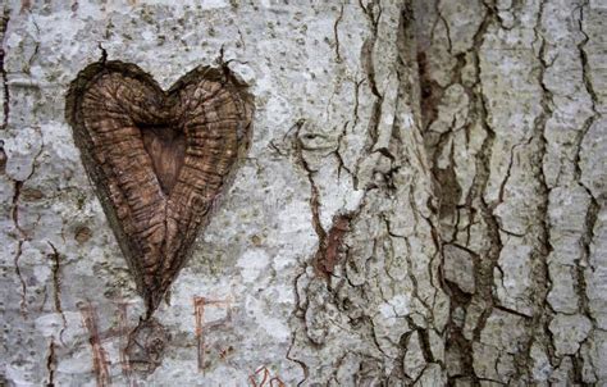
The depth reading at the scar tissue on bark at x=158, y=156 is 60 centimeters.
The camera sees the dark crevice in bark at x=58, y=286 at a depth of 58 centimeters.
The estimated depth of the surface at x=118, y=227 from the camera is 59 centimeters.
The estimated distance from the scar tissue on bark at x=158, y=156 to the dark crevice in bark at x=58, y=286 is 10 centimeters.
